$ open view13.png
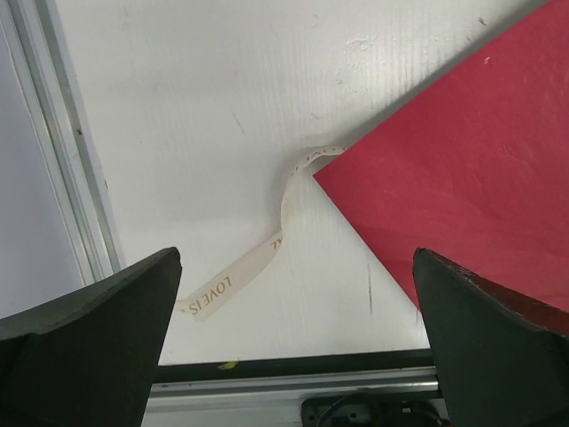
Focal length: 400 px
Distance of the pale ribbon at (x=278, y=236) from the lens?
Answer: ~0.323 m.
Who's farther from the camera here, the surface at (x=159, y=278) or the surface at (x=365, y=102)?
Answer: The surface at (x=365, y=102).
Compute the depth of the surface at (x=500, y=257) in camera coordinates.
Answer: ~0.309 m.
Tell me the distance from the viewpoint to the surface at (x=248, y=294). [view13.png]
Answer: ~0.347 m.
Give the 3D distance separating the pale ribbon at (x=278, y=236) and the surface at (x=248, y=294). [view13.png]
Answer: ~0.064 m.
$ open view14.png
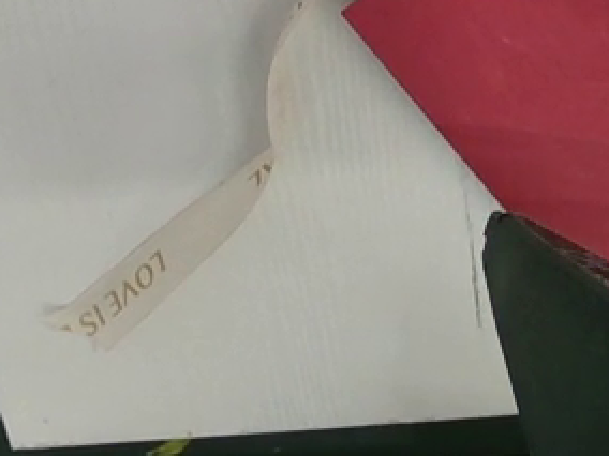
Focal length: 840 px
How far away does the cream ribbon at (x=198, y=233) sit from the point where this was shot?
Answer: ~0.328 m.
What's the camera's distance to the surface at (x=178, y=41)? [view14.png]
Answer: ~0.297 m.
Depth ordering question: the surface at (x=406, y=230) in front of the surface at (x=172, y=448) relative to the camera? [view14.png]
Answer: Yep.
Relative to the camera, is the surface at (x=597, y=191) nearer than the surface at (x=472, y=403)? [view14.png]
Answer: Yep.
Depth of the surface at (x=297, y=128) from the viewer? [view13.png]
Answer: ~0.294 m.
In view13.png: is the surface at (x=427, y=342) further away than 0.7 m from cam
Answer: Nope.
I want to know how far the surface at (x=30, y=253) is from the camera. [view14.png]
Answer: ~0.338 m.
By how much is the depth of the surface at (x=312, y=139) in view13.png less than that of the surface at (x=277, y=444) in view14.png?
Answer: 0.090 m.
